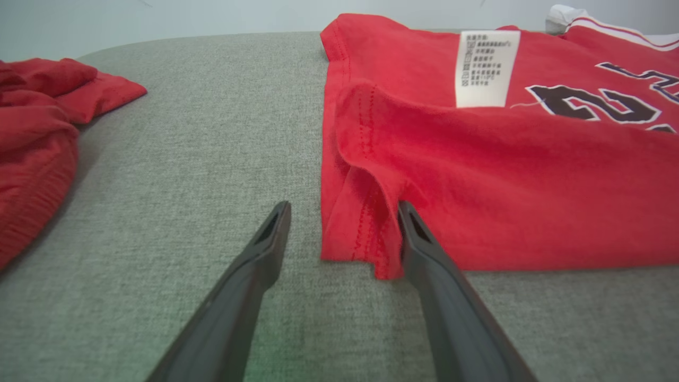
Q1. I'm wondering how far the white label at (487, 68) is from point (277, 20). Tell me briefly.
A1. 40.3 cm or so.

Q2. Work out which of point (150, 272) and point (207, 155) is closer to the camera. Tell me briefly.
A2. That would be point (150, 272).

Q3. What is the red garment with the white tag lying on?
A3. It is lying on a grey-green surface.

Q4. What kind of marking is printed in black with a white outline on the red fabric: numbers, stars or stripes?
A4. Numbers

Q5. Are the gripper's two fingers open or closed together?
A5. The two fingers are apart, with a gap between them.

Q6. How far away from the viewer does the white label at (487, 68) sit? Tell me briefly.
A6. The camera is 10.9 cm from the white label at (487, 68).

